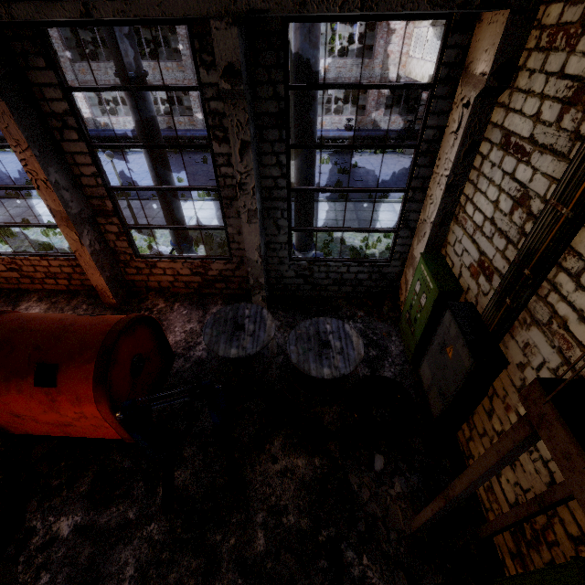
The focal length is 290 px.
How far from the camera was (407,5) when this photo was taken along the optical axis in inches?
164

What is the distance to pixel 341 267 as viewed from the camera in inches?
331

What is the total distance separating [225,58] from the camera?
182 inches

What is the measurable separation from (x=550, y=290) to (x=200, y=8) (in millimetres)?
6279

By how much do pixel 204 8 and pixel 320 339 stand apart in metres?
5.79

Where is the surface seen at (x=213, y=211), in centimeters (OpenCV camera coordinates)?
(-403, -412, 1490)

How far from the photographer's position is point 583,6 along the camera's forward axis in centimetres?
344

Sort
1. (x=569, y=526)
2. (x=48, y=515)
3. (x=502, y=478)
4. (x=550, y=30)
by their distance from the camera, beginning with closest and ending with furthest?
1. (x=569, y=526)
2. (x=550, y=30)
3. (x=502, y=478)
4. (x=48, y=515)

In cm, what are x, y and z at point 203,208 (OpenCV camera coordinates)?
(-462, -433, 1516)

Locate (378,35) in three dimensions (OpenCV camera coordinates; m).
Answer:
(5.75, -17.13, 19.47)

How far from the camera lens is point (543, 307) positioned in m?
3.91

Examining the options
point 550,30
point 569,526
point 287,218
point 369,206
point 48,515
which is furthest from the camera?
point 369,206

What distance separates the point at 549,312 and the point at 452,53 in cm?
476

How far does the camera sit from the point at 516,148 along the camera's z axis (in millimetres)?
4484

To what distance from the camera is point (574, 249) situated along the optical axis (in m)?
3.48

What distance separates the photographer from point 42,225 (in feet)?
26.4

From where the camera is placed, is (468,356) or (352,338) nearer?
(468,356)

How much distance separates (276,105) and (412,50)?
1992 cm

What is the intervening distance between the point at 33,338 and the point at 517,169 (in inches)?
339

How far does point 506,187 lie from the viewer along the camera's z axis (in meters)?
4.69

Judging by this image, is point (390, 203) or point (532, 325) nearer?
point (532, 325)

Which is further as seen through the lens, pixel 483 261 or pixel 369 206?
pixel 369 206

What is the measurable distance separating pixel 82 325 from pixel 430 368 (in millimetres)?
6978
